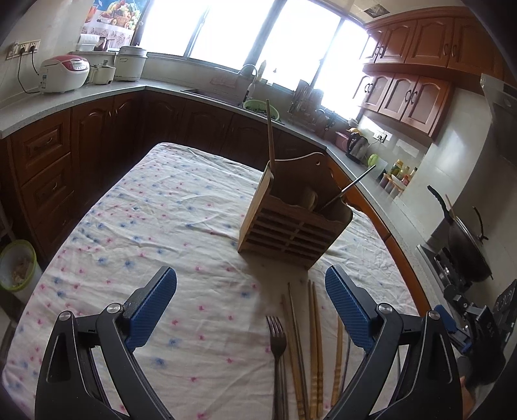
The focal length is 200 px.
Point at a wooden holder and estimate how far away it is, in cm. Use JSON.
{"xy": [280, 226], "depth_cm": 29.3}
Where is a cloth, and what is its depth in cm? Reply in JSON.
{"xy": [176, 212], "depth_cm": 34.1}
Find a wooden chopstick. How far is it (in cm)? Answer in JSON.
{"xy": [315, 296], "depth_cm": 30.0}
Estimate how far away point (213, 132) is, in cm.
132.5
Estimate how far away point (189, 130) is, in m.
1.312
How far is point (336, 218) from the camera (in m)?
0.307
